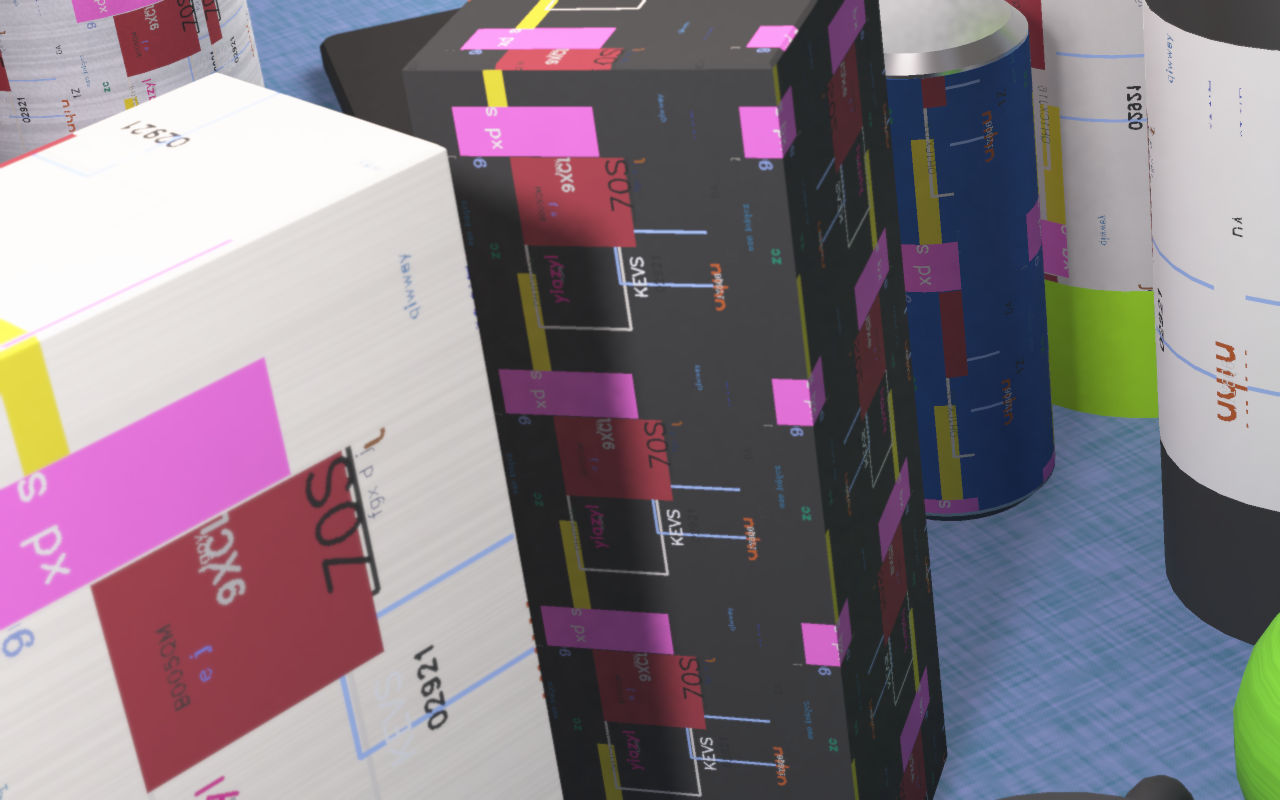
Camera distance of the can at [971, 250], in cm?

65.5

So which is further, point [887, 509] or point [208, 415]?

point [887, 509]

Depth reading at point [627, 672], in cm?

52.5

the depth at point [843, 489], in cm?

50.6

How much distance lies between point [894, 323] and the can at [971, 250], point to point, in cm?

12.0

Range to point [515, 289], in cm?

48.7

